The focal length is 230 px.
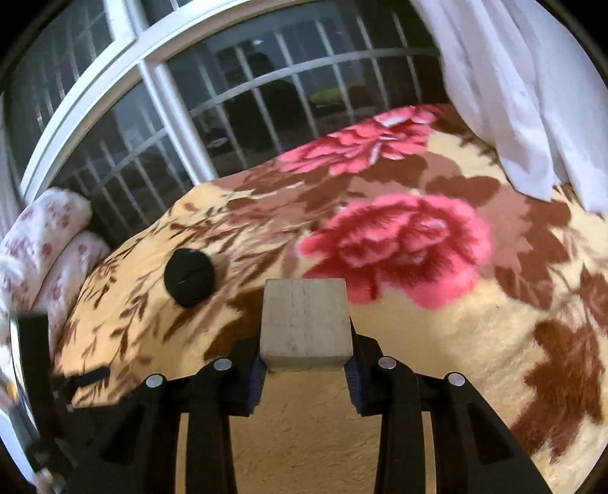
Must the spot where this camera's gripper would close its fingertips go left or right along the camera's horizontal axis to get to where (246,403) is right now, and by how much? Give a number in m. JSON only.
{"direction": "left", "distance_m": 0.020}

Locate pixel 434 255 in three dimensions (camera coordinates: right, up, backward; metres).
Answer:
(0.118, 0.008, -0.192)

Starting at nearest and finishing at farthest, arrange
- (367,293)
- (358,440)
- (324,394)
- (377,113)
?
(358,440) < (324,394) < (367,293) < (377,113)

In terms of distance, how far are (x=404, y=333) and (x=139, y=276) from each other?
1.415 feet

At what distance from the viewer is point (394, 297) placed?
0.584 feet

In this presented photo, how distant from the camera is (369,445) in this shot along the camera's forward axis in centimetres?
10.2

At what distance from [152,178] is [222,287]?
0.629 meters

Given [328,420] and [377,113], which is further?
[377,113]

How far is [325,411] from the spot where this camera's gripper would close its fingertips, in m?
0.061

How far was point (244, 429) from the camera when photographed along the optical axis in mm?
133

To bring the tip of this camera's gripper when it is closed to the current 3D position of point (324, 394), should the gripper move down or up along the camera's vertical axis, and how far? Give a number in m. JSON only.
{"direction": "down", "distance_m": 0.052}

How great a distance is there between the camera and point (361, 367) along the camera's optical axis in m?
0.079

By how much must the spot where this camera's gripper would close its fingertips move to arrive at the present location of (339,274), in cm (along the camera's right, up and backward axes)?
(2.9, 2.7, -8.5)

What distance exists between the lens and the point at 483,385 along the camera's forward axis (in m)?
0.099

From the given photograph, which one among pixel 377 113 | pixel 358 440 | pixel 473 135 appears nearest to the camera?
pixel 358 440

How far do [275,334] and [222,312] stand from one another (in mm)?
156

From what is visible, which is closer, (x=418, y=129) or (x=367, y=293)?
(x=367, y=293)

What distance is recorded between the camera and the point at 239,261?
279 millimetres

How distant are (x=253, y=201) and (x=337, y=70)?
443 millimetres

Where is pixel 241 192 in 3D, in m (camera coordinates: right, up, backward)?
(-0.133, 0.147, -0.452)

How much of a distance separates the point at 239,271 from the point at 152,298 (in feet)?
0.499

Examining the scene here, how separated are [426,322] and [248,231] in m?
0.262

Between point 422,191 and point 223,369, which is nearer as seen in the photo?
point 223,369

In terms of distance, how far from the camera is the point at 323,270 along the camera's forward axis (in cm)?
22.4

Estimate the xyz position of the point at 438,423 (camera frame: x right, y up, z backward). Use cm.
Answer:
(4.4, -5.4, -5.5)

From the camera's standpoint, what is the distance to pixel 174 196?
0.670 meters

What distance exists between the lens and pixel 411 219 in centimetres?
23.2
